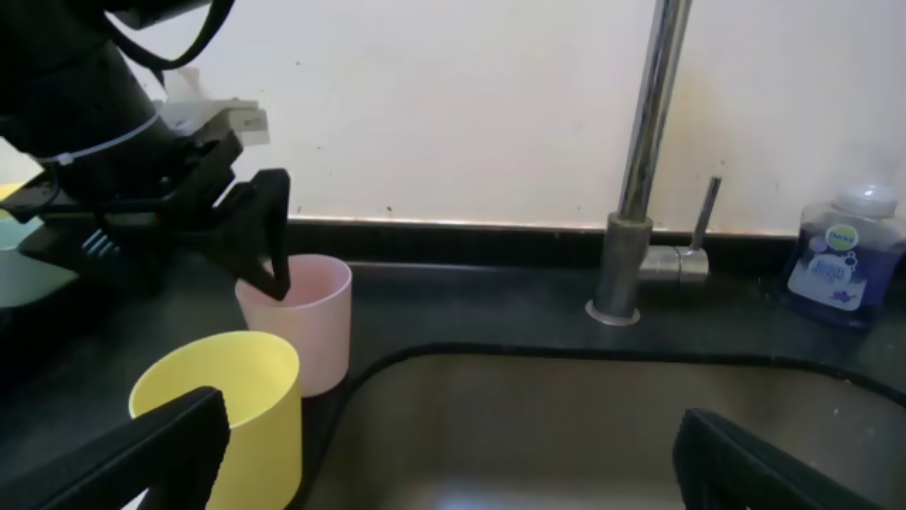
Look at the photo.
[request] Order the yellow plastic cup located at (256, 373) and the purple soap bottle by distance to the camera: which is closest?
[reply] Of the two, the yellow plastic cup located at (256, 373) and the purple soap bottle, the one nearest the camera is the yellow plastic cup.
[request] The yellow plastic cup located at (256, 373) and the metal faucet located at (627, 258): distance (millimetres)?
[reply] The distance of the yellow plastic cup located at (256, 373) from the metal faucet located at (627, 258) is about 295 millimeters.
